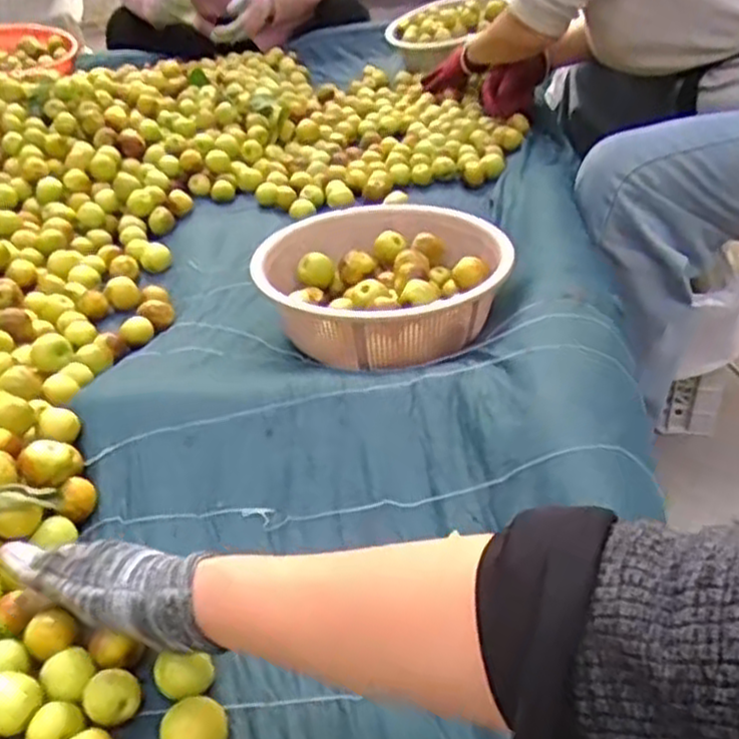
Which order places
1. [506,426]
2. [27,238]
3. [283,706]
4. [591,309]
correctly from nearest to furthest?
[283,706] < [506,426] < [591,309] < [27,238]

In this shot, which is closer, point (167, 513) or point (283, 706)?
point (283, 706)

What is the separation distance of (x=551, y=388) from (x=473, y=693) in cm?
30.0

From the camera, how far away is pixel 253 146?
1.245 metres

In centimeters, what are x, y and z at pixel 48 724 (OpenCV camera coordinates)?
(-18.9, 20.9, 45.5)

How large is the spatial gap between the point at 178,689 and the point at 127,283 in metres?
0.550

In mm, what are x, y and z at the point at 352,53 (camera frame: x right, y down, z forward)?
(-39, -727, 1806)

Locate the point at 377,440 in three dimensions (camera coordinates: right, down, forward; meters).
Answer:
(0.006, 0.055, 0.600)

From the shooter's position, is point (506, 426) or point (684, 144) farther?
point (684, 144)

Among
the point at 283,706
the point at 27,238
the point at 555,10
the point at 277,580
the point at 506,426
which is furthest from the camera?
the point at 555,10

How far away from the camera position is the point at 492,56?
54.89 inches

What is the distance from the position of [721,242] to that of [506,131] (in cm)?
38.2

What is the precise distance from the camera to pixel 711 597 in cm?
24.9

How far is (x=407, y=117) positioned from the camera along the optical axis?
4.558 feet

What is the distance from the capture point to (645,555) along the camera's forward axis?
0.282 m

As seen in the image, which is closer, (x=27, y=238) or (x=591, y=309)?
(x=591, y=309)

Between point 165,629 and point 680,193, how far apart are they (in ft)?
2.830

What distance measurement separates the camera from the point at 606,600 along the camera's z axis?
0.285 meters

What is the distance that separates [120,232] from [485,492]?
733 mm

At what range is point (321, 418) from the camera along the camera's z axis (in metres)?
0.615

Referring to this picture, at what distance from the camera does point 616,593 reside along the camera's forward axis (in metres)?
0.280

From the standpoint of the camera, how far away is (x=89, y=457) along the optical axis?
0.638 m

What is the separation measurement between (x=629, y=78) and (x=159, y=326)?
2.931 ft
